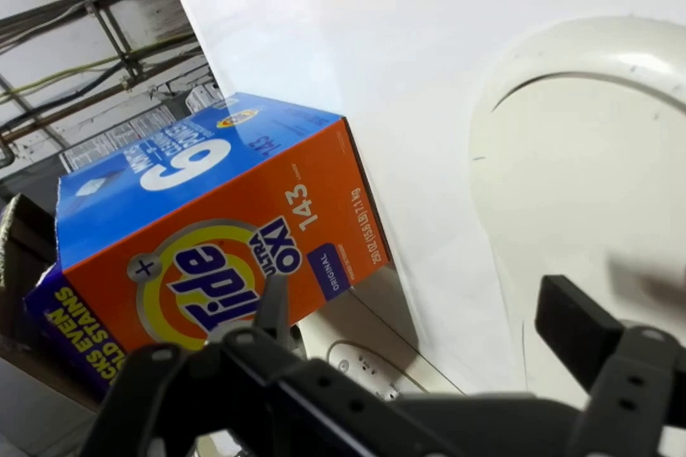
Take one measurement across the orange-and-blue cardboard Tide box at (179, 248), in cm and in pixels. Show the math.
Actual size ≈ 28.2 cm
Edges: (31, 318), (360, 163)
Apparent size = sqrt((360 - 31)^2 + (318 - 163)^2) = 364 px
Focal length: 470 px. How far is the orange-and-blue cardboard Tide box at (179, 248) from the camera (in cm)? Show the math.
Depth = focal length * actual size / apparent size = 470 * 28.2 / 364 = 36.4 cm
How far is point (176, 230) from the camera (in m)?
0.357
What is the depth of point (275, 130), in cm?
43.1
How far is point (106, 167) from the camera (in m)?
0.524
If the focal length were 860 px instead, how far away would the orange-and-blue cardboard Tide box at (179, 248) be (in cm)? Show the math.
Depth = focal length * actual size / apparent size = 860 * 28.2 / 364 = 66.6 cm
